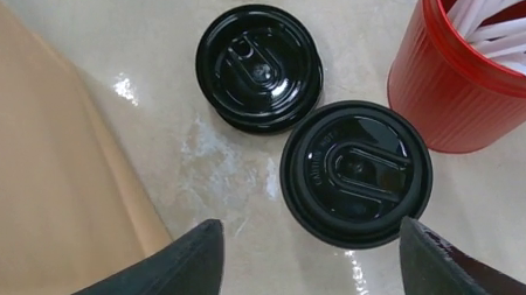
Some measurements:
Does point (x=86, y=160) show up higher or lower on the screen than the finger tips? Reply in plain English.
In the image, point (x=86, y=160) appears higher than the finger tips.
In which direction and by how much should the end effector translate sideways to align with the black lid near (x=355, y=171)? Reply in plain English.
It comes to 2.4 centimetres to the right.
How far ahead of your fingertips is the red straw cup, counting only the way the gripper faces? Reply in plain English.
Approx. 12.0 centimetres.
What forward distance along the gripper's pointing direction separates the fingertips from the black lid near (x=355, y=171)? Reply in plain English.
8.4 centimetres more.
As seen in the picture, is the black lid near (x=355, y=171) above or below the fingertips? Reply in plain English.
The black lid near (x=355, y=171) appears above the fingertips in the picture.
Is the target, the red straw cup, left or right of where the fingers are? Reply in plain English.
Right, that's it.
